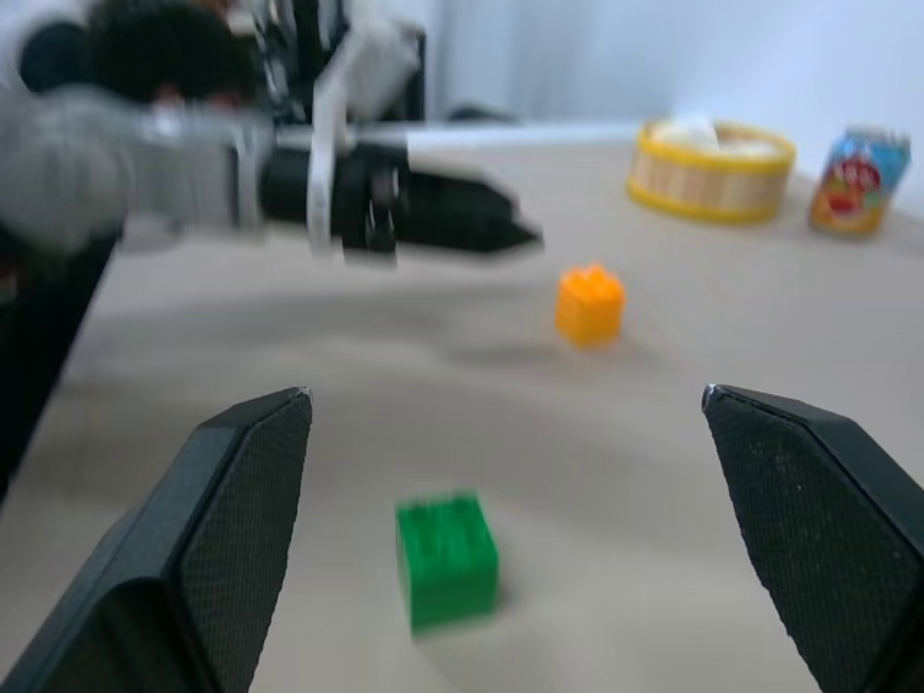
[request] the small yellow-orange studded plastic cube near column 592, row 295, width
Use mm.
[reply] approx. 41 millimeters
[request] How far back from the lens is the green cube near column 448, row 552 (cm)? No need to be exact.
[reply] approx. 20 centimeters
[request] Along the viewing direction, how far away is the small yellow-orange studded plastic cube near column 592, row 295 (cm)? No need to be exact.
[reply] approx. 36 centimeters
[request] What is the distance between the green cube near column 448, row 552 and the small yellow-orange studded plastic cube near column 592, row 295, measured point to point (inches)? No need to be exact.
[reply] approx. 8 inches
